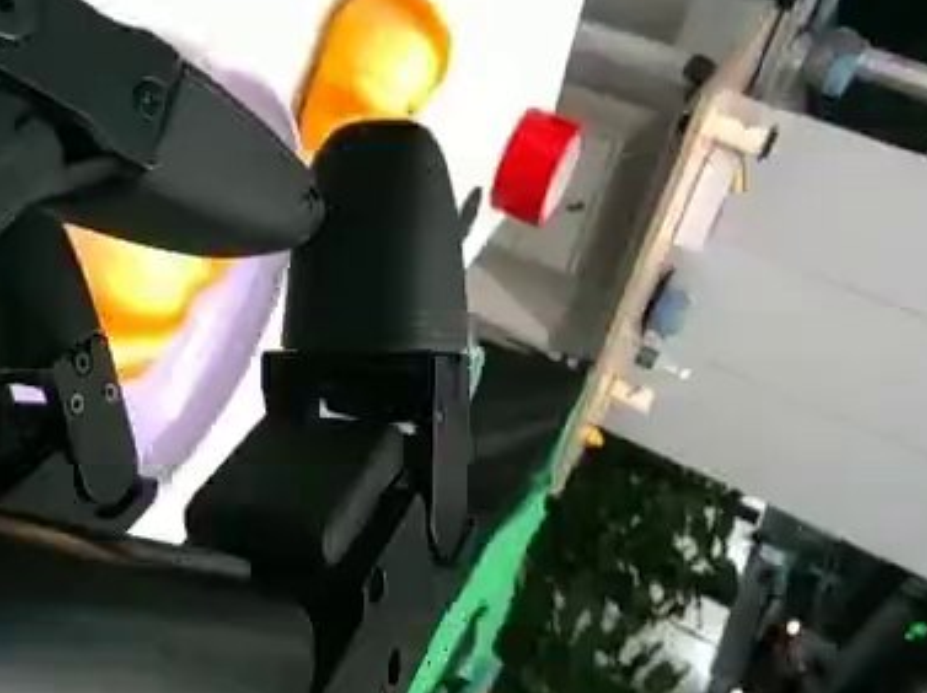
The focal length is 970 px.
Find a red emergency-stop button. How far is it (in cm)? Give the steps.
Location: (537, 168)
Opposite edges: (510, 217), (558, 115)
Span in the image = sqrt((558 - 510)^2 + (217 - 115)^2) = 113 px
True span ≈ 9.4 cm
Distance = focal length * true span / span in the image = 970 * 9.4 / 113 = 80.7 cm
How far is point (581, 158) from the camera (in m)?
2.17
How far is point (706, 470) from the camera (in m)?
2.72
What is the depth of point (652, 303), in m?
2.42
